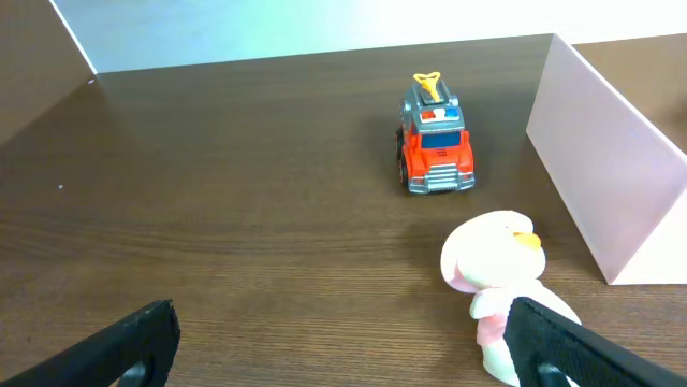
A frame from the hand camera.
Q1. Estimate the distance from the camera to the red toy truck at 436,149. [m] Return JSON.
A1. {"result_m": 0.292}

Q2. Which one is less deep in the scene, the white duck at 496,268 or the spot at pixel 379,110? Return JSON.
A2. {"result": "white duck at 496,268"}

Q3. How far does the camera sit from the spot at pixel 391,325? [m] Return JSON.
A3. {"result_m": 0.235}

Q4. Verify: the spot at pixel 204,363 has smaller depth from the camera than the spot at pixel 93,294. Return JSON.
A4. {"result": true}

Q5. Need the farther of the spot at pixel 620,324 and the spot at pixel 578,131 from the camera. Return JSON.
A5. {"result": "spot at pixel 578,131"}

Q6. Estimate the camera's range to the spot at pixel 362,304. [m] Return JSON.
A6. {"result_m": 0.249}

